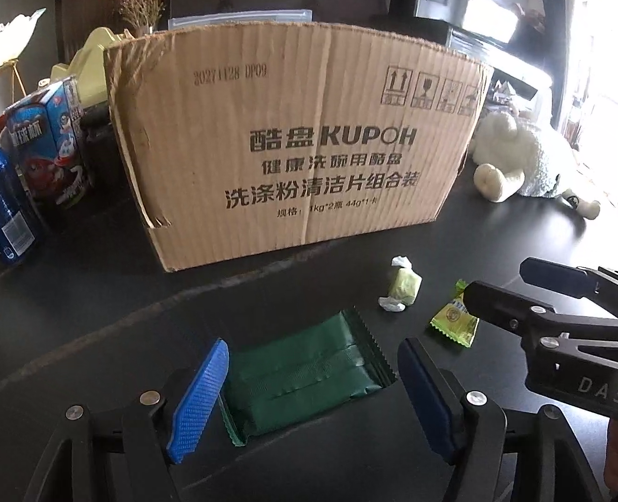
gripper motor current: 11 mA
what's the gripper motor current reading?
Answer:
the gripper motor current reads 11 mA.
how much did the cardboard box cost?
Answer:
can't tell from the photo
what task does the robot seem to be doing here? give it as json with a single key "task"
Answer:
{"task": "picking up small packaged items from a table"}
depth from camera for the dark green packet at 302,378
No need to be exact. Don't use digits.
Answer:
Fourteen centimetres.
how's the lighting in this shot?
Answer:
bright light comes in from the right and washes out that side, while the dark tabletop is still clear enough to see.
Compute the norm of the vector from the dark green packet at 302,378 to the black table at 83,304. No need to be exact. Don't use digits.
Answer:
Seventeen centimetres.
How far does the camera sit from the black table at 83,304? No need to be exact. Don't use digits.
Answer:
Sixteen centimetres.
